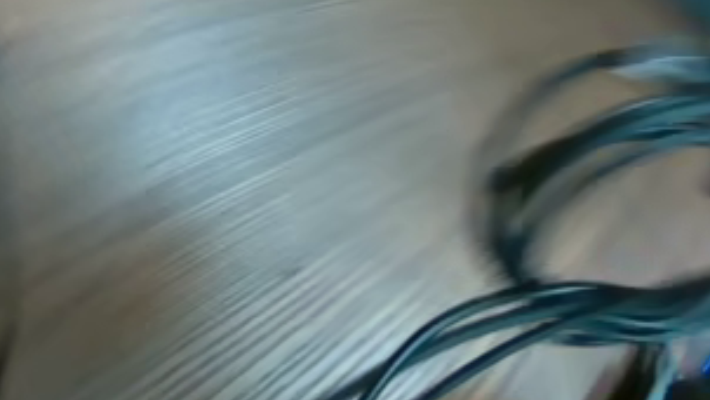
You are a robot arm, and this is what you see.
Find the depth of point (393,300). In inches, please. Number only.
15.1
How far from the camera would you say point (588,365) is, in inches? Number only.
21.7
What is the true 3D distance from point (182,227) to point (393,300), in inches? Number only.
5.3
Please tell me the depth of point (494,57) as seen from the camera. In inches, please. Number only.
19.0
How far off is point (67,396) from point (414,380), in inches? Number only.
7.6
